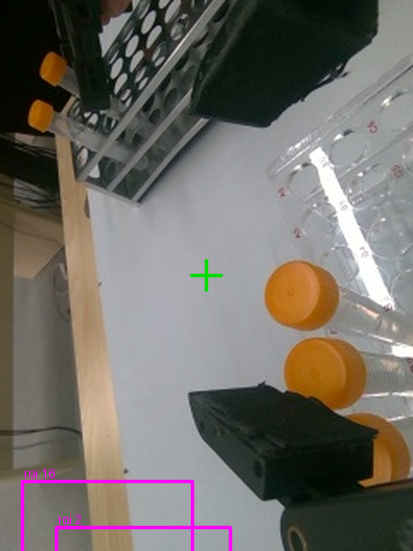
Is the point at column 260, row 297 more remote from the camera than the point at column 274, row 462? Yes
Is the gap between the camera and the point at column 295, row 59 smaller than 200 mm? Yes
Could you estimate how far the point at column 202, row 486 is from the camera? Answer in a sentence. The camera sees the point at column 202, row 486 at a depth of 271 mm.
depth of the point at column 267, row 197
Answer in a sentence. The camera is separated from the point at column 267, row 197 by 286 mm.
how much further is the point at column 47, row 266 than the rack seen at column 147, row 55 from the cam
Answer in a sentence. The range offset of the point at column 47, row 266 beyond the rack seen at column 147, row 55 is 1928 mm.
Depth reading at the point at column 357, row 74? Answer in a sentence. Looking through the camera, the point at column 357, row 74 is about 255 mm away.
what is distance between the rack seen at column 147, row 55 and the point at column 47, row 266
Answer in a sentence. The distance of the rack seen at column 147, row 55 from the point at column 47, row 266 is about 2133 mm.
